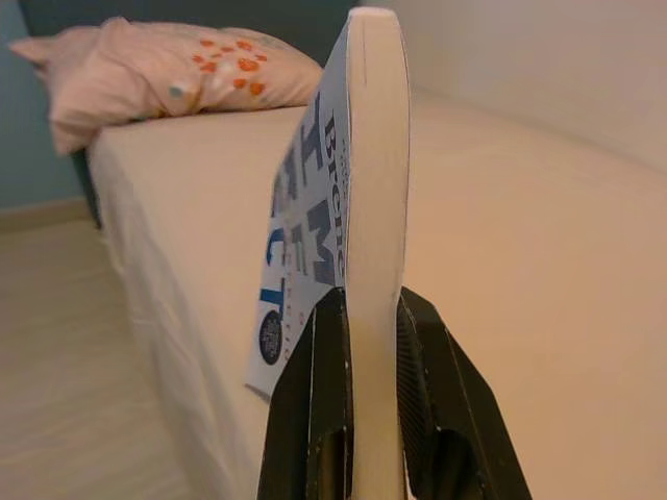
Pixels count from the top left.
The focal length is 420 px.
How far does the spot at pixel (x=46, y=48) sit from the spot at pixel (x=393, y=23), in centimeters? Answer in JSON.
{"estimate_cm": 108.8}
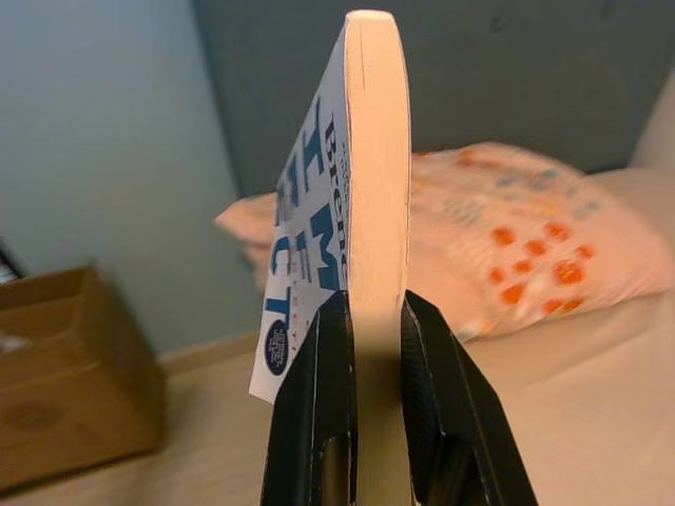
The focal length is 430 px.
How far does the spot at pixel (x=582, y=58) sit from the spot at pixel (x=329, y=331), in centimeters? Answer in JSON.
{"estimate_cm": 88.4}
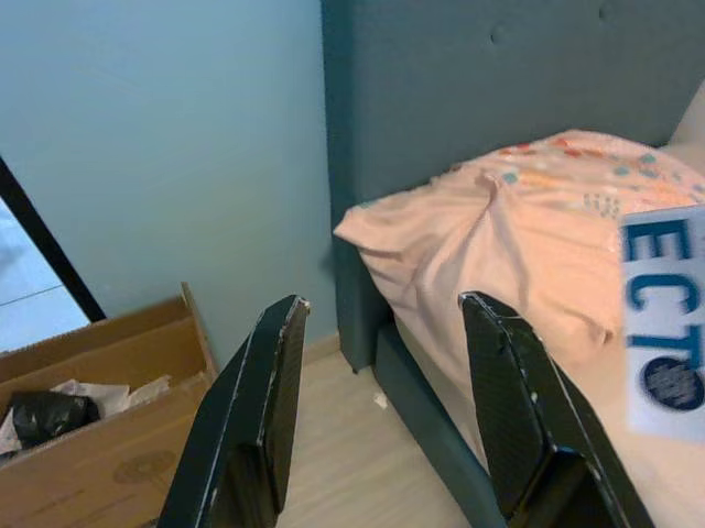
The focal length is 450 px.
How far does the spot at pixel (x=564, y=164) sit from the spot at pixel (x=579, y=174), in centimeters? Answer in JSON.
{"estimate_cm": 3.3}
